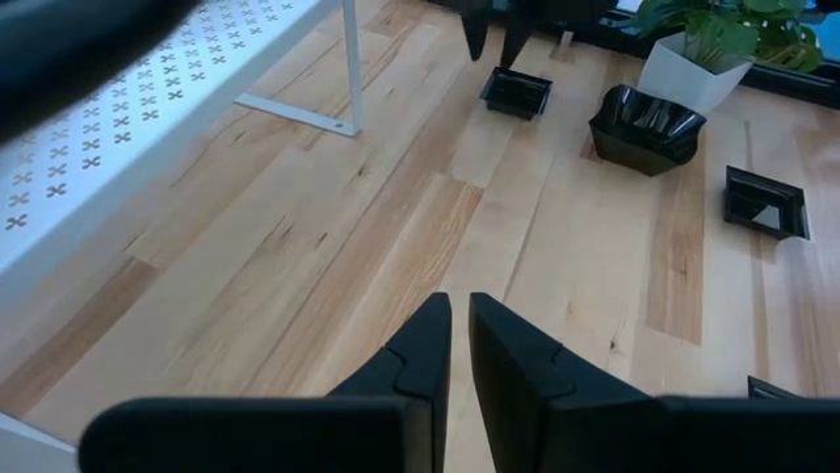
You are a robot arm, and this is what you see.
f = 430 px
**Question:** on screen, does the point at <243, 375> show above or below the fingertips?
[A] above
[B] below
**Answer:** [B] below

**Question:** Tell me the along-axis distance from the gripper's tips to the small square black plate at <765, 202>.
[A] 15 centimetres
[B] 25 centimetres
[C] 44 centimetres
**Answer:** [B] 25 centimetres

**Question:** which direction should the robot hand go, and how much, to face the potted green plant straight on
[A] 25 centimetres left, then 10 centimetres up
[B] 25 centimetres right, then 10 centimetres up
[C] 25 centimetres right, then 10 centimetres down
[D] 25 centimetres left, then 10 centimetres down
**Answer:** [B] 25 centimetres right, then 10 centimetres up

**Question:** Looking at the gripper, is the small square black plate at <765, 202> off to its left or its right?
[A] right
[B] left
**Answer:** [A] right

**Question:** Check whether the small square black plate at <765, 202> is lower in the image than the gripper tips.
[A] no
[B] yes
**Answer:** [A] no

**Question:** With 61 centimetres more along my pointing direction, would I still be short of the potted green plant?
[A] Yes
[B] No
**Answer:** [B] No

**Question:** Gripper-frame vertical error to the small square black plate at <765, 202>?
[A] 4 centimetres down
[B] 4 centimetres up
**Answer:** [A] 4 centimetres down

